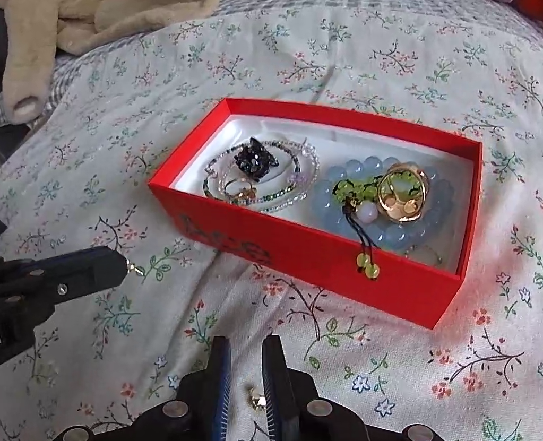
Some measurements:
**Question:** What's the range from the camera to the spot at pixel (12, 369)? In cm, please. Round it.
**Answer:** 18 centimetres

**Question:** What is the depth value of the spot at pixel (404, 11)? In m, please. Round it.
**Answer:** 0.35 metres

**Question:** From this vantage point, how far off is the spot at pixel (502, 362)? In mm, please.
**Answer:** 130 millimetres

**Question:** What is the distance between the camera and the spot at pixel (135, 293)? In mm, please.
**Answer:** 209 millimetres

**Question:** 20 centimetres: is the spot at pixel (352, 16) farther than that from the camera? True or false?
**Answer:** true

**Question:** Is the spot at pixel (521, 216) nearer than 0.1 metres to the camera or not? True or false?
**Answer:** false

